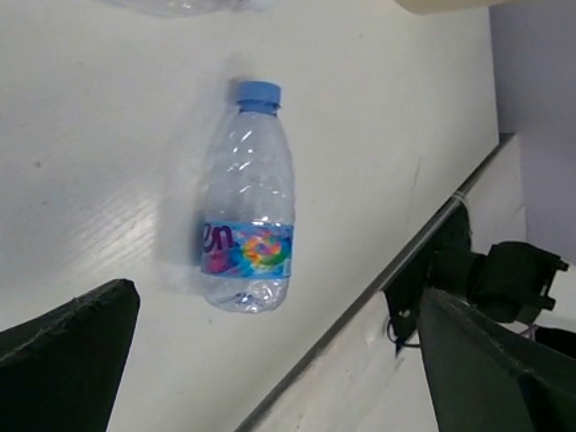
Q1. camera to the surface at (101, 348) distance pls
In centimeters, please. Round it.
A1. about 13 cm

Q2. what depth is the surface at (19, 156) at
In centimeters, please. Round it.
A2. about 29 cm

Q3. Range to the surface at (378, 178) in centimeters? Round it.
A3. about 55 cm

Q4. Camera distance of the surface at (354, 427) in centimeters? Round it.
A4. about 59 cm

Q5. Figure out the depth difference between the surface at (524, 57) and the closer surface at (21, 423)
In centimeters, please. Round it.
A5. about 63 cm

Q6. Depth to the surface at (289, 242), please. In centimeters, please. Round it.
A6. about 37 cm

